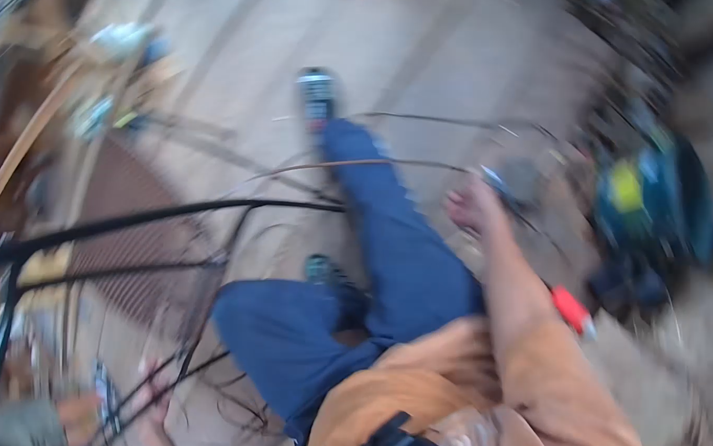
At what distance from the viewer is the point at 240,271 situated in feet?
3.222

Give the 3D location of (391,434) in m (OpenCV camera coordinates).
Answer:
(0.039, 0.210, 0.269)

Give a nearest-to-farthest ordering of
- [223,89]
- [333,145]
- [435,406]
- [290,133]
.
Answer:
[435,406] < [333,145] < [290,133] < [223,89]

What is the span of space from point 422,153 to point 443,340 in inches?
20.14

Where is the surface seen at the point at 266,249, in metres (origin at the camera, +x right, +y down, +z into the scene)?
(-0.274, 0.081, 0.955)

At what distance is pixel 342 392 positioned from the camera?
37.2 centimetres

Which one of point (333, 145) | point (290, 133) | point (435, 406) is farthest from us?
point (290, 133)

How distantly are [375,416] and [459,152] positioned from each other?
2.201 ft

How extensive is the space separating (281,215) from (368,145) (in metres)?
0.352

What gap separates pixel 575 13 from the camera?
25.41 inches

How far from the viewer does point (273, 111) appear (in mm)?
868

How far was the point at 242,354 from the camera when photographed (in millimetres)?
486

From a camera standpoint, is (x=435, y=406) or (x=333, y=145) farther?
(x=333, y=145)

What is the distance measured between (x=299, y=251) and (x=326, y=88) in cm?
46.9

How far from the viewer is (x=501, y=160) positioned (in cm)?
78.5

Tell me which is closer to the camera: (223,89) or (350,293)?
(350,293)

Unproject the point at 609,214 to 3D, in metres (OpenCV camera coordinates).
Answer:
(0.695, -0.032, 0.677)

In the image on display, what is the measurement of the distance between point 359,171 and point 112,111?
0.900 m

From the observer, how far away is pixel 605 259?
0.655m

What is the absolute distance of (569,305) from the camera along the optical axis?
64.3cm

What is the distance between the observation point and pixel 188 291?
0.472 metres

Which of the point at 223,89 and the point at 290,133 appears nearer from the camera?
the point at 290,133

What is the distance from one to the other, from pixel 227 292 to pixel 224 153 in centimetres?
48.6
